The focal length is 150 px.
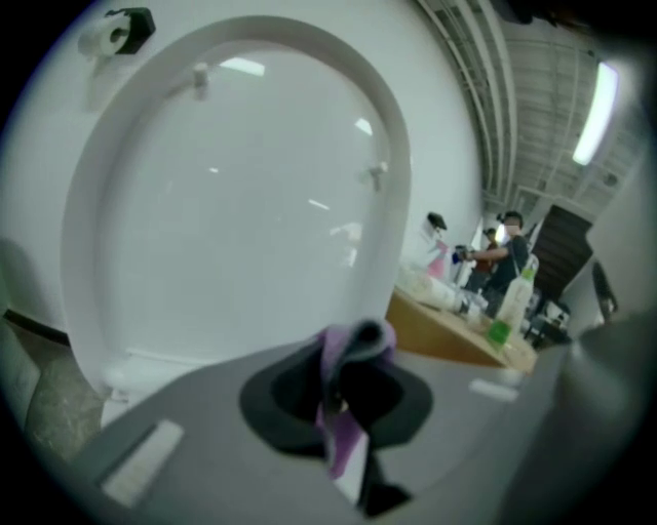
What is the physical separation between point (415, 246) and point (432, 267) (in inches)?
20.99

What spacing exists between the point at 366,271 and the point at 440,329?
141 mm

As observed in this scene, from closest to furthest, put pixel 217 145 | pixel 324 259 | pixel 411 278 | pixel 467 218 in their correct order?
pixel 217 145
pixel 324 259
pixel 411 278
pixel 467 218

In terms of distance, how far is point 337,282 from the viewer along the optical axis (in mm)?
221

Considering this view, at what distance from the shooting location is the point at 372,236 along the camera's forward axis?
0.231 meters

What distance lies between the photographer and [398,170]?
210mm

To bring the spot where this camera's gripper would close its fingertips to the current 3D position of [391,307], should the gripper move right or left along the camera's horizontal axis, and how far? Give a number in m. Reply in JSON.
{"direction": "right", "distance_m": 0.098}

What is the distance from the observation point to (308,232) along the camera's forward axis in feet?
0.597

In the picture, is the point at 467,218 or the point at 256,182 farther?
the point at 467,218

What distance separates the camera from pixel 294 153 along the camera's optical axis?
0.488 feet

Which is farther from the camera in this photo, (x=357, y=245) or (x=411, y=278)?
(x=411, y=278)

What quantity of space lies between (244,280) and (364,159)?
0.225 metres

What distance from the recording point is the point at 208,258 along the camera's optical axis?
0.423 feet

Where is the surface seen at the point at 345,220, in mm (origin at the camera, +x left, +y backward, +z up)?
(-22, -206, 58)

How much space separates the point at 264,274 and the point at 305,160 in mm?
138

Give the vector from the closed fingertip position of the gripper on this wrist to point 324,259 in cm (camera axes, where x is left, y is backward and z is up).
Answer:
(1.4, -9.3, 5.8)

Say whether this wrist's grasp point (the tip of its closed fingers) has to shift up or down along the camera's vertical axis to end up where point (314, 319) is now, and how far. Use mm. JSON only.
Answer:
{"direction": "down", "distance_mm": 27}

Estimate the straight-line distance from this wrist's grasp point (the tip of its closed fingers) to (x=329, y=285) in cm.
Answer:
10.8

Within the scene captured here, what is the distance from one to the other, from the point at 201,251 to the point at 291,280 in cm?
10.1

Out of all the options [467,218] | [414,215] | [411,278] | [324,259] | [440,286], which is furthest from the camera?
[467,218]

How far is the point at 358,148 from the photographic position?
0.617ft

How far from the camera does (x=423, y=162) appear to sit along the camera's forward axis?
0.718 meters

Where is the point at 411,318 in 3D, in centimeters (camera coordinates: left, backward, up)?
(-12.8, -22.0, -8.7)

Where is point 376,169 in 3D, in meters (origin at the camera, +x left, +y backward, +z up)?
(-0.068, -0.200, 0.137)

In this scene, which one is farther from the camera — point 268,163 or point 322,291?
point 322,291

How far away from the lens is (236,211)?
5.31 inches

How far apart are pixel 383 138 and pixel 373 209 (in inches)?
4.88
